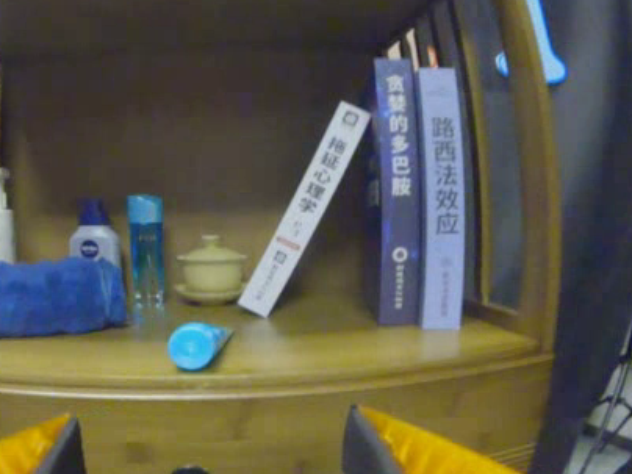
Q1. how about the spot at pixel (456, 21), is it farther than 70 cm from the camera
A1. No.

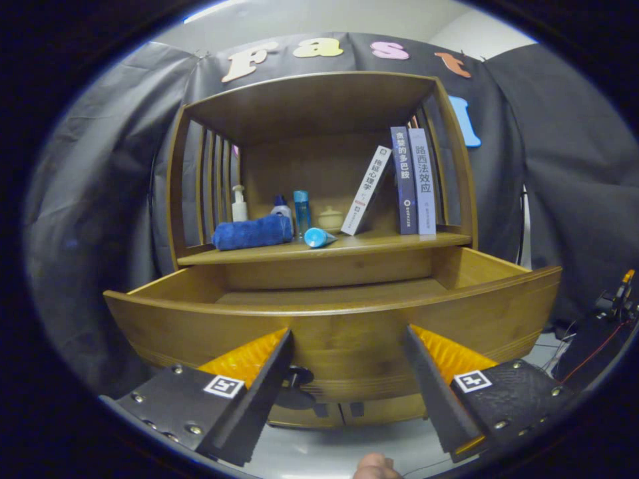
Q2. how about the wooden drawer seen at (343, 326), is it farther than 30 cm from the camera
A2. No.

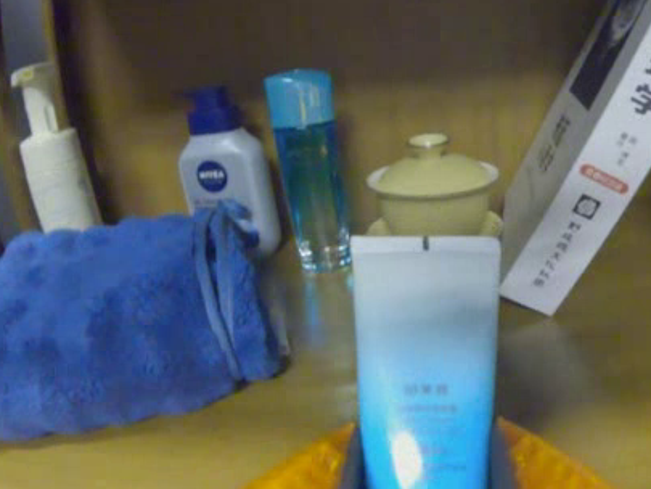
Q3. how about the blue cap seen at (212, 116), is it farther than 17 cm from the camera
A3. Yes.

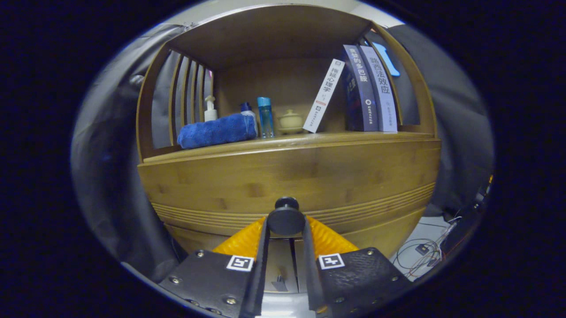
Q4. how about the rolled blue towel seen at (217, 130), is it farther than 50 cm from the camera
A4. No.

